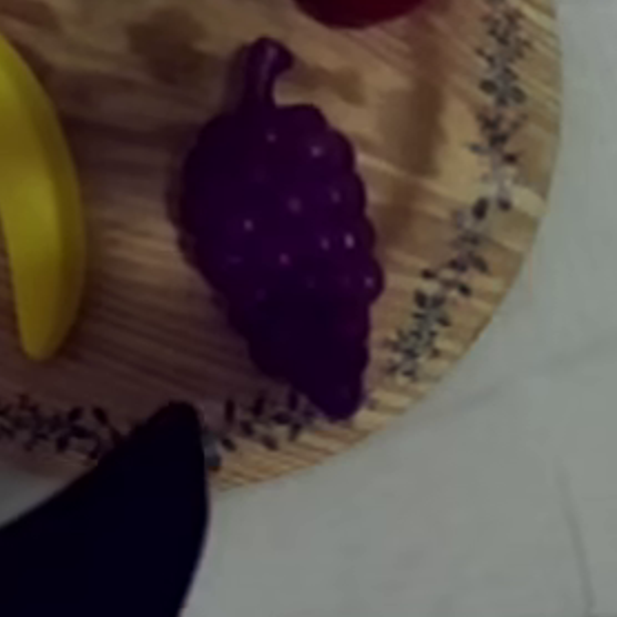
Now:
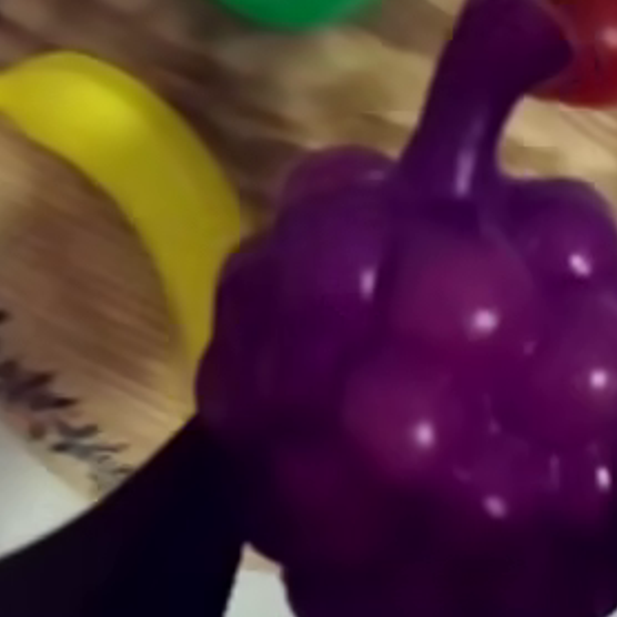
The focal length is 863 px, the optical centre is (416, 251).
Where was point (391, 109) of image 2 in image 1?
[197, 40]
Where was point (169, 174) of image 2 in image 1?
out of view
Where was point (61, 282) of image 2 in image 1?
out of view
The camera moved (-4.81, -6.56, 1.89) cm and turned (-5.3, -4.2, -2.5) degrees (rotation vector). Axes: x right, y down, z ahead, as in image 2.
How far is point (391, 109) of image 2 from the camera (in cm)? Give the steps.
Match in image 1: (197, 40)
Lens distortion: too large to triangulate
Depth by eye ≈ 30.0 cm
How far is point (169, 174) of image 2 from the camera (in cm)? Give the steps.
Match in image 1: out of view, so can't triangulate
Depth by eye ≈ 25.8 cm
